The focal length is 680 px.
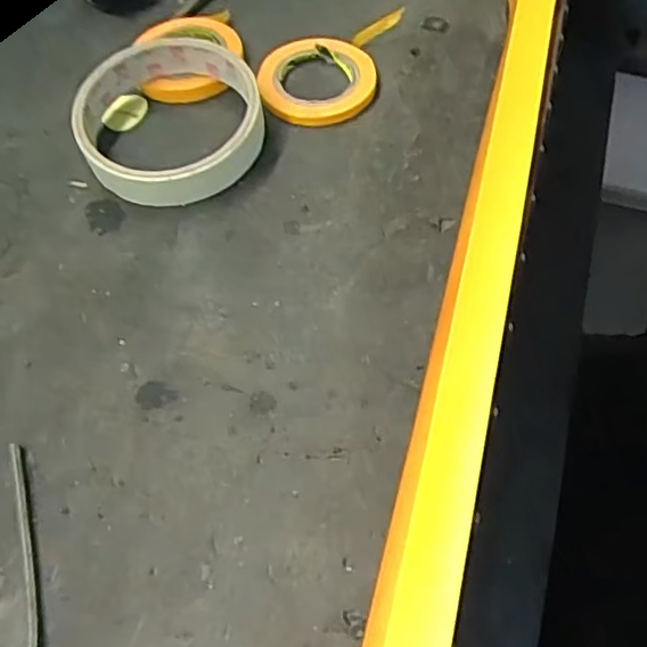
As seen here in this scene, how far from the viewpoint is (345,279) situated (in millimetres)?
283

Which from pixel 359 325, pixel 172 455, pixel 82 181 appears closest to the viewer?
pixel 172 455

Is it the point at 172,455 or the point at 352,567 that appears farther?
the point at 172,455

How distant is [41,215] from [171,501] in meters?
0.152

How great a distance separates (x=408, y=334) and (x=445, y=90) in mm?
148

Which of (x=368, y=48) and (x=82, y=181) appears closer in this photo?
(x=82, y=181)

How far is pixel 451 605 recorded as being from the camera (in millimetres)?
165

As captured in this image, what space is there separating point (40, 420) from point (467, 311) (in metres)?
0.161

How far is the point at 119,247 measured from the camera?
11.68 inches

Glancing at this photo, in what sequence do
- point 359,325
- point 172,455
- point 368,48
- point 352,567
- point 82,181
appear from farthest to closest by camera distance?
1. point 368,48
2. point 82,181
3. point 359,325
4. point 172,455
5. point 352,567

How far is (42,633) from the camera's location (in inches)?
8.45

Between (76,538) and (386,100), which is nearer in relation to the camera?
(76,538)

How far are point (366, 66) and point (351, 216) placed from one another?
0.095 m

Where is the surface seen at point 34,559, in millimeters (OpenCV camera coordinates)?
(-96, 78, 227)

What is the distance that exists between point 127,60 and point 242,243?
114 millimetres

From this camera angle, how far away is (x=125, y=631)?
0.215 m

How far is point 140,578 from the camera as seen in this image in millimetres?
224

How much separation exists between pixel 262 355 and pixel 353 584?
0.091 metres

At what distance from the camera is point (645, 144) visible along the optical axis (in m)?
0.875

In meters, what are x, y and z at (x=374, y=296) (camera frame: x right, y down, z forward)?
(0.021, -0.011, 0.278)

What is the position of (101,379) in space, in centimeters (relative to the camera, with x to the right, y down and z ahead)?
(-8.5, 2.2, 26.3)

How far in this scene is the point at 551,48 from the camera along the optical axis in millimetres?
266

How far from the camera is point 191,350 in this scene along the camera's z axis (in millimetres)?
268
